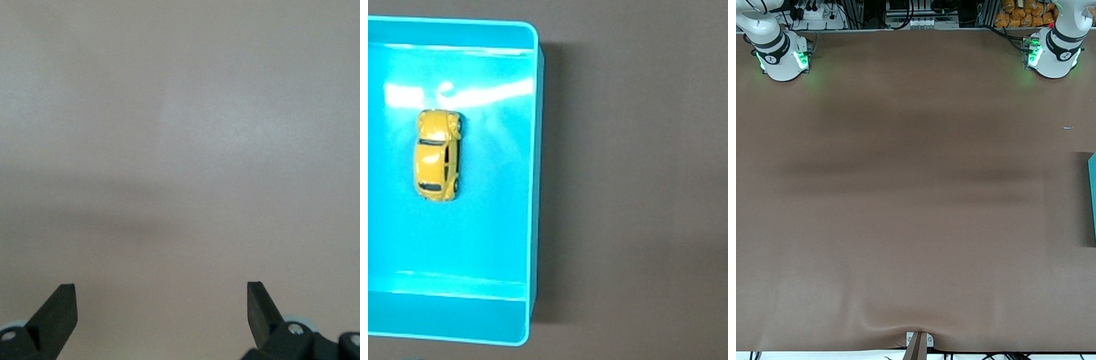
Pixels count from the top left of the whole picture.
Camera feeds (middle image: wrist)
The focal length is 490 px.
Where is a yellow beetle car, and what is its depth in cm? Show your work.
Position in the image: (438, 156)
Edge pixels: (434, 201), (439, 110)
Size in pixels = sqrt((439 - 434)^2 + (201 - 110)^2) = 91 px
Real size ≈ 10.2 cm
Depth = focal length * real size / size in pixels = 490 * 10.2 / 91 = 54.9 cm
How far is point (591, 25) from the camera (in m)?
0.546
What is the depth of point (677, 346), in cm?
60.7
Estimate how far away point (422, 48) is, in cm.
55.5
